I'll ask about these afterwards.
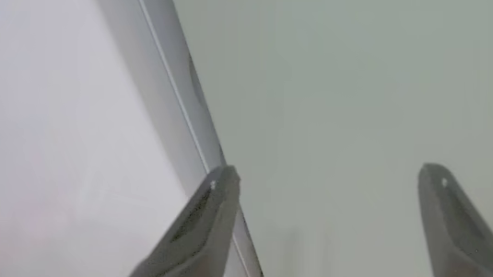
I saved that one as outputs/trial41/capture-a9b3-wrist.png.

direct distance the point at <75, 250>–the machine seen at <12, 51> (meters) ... 0.19
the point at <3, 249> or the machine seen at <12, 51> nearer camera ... machine seen at <12, 51>
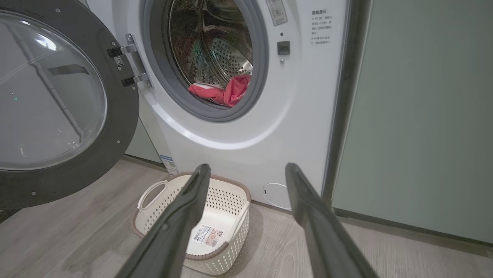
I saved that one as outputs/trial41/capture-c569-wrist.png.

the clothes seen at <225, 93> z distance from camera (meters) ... 0.58
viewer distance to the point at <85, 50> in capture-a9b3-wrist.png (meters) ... 0.28
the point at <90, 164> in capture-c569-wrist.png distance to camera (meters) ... 0.47
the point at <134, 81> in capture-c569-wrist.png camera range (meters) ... 0.53
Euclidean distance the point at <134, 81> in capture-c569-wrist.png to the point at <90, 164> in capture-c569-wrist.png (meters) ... 0.25
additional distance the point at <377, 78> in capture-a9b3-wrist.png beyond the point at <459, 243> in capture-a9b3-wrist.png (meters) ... 0.21
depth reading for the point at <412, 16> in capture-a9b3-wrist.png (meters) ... 0.26
